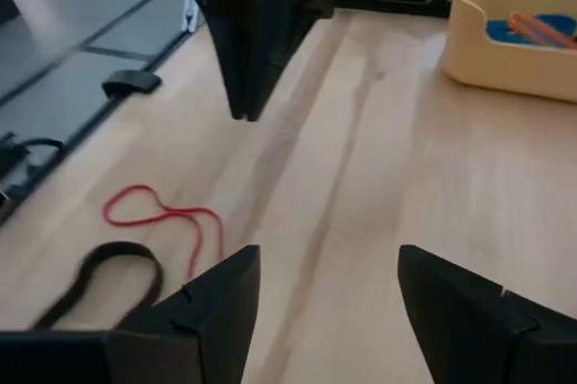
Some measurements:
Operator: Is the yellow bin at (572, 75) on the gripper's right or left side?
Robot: right
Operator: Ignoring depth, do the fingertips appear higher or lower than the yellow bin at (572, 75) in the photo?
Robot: lower
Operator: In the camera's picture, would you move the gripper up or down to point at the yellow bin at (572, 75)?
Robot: up
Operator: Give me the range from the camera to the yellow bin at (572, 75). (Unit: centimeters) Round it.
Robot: about 30 centimeters
